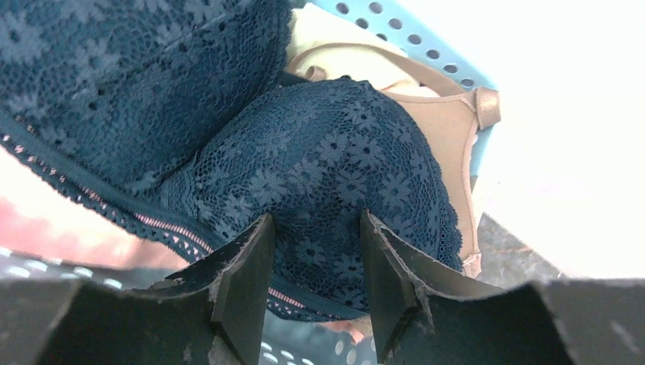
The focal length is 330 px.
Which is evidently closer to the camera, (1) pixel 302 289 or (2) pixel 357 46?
(1) pixel 302 289

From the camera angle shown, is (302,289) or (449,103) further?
(449,103)

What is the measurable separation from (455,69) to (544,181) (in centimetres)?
13.5

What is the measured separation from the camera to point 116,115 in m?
0.129

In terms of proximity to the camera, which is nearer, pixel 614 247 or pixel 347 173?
pixel 347 173

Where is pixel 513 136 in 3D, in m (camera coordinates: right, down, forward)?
(0.141, -0.035, 0.239)

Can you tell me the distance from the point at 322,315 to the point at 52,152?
0.133 meters

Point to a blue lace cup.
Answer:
(327, 144)

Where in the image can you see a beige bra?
(449,122)

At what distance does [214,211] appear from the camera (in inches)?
5.97

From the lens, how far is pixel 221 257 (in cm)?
9.4

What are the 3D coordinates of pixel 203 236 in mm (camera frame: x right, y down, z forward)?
(-56, 25, 155)

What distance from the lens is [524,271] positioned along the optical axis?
0.305 meters

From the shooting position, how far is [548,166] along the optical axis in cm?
24.6

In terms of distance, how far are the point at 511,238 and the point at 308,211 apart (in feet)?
0.802

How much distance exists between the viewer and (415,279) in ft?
0.248

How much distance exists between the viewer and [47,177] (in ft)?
0.424

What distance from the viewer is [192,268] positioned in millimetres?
87

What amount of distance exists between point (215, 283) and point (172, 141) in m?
0.096
